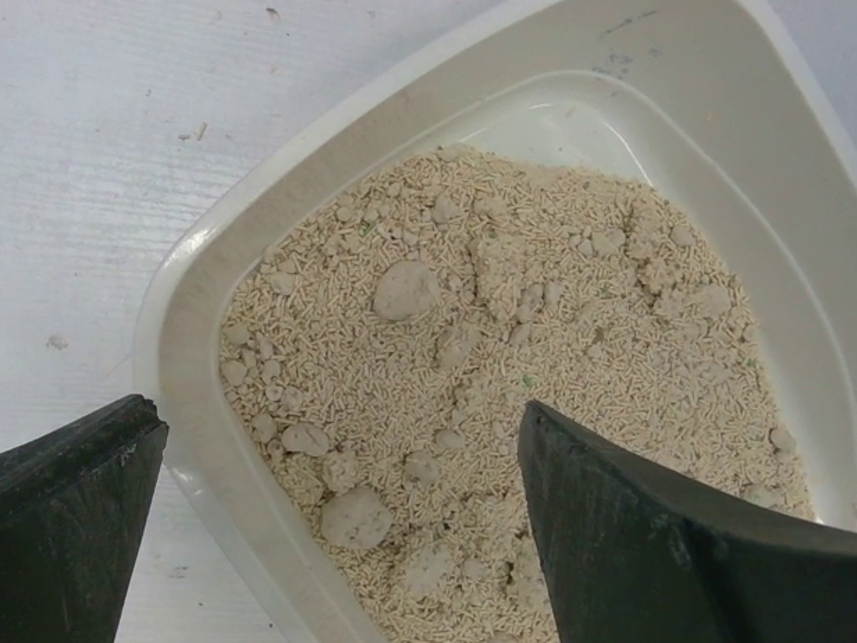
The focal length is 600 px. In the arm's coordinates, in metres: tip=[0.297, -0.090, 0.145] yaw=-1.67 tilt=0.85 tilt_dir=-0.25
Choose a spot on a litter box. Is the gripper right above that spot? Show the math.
Litter box: pixel (660, 91)
Where the gripper would land: (301, 366)
Error right in the picture: about 0.159 m
Error up in the picture: about 0.124 m
Picture right, in the arm's axes = (cos(yaw), sin(yaw)) = (cos(-1.67), sin(-1.67)) = (-0.099, -0.995)
Picture up, in the arm's axes = (-sin(yaw), cos(yaw)) = (0.995, -0.099)
Move = error right * picture right + error up * picture up = 0.159 * (-0.099, -0.995) + 0.124 * (0.995, -0.099) = (0.108, -0.170) m
New position = tip + move = (0.297, -0.090) + (0.108, -0.170) = (0.405, -0.260) m
Distance to move = sqrt(0.108^2 + (-0.170)^2) = 0.201 m
Lined up (within 0.02 m)? 0.201 >= 0.02, so no
